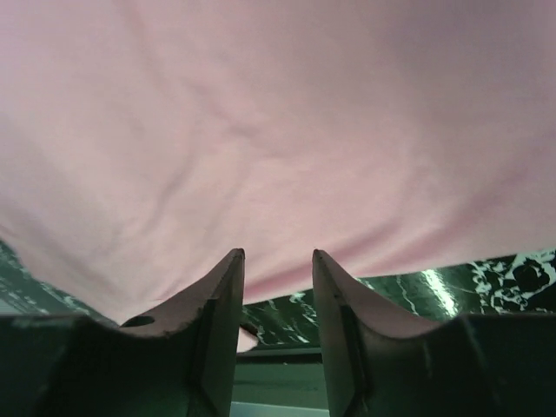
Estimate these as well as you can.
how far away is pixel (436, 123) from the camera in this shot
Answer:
17.9 cm
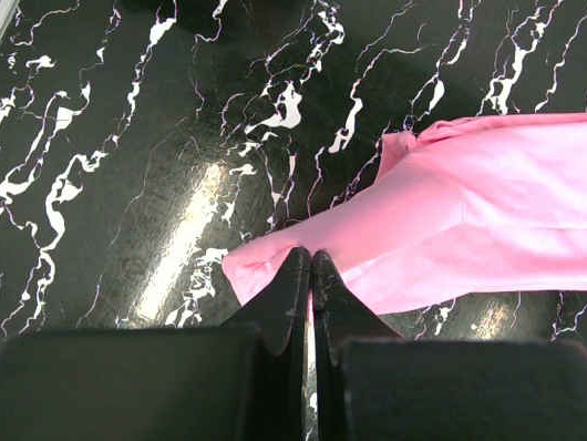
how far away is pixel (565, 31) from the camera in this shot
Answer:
35.9 cm
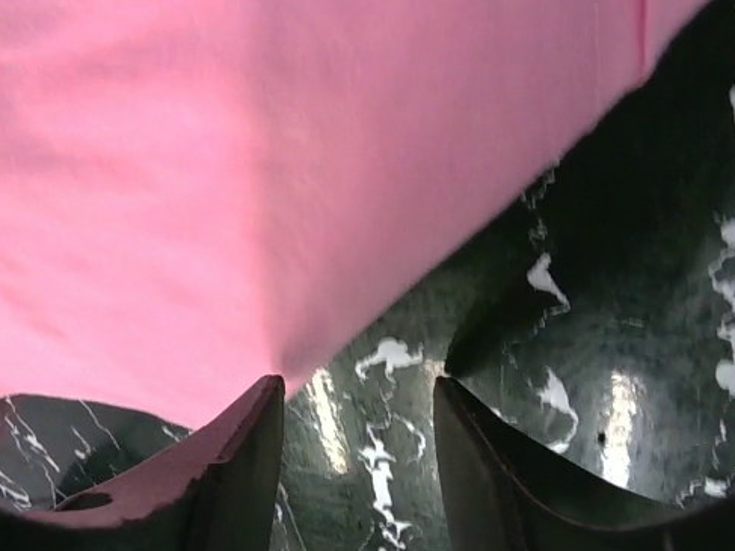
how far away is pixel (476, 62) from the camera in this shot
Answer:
10.1 cm
